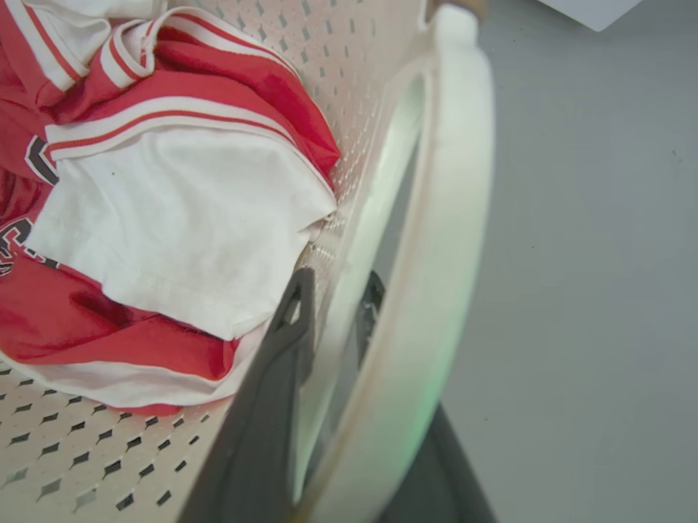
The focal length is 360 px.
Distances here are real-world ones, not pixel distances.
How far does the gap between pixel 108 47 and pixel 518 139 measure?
39.2 cm

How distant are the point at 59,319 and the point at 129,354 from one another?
41 mm

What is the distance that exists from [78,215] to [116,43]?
3.71 inches

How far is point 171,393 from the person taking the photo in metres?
0.18

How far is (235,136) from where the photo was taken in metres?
0.19

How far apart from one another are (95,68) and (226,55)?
0.228 feet

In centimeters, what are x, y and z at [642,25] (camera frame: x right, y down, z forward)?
(34.9, -28.2, 42.6)

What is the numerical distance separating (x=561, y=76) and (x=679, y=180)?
18.7cm

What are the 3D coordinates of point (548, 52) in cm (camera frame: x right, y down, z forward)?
(22.8, -24.0, 41.5)

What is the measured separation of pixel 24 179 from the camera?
19.4 centimetres

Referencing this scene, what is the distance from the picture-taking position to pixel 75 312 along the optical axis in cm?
18.0

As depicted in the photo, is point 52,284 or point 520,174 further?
point 520,174

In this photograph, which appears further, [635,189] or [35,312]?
[635,189]

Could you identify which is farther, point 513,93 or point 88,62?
point 513,93

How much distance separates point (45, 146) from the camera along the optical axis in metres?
0.19

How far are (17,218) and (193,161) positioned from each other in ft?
0.33

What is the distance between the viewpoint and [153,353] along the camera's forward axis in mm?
185

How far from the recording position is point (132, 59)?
0.18 meters

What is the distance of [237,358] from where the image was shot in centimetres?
19.7

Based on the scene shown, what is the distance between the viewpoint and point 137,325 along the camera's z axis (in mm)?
188

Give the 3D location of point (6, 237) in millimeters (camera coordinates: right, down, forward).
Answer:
(-179, -13, 174)
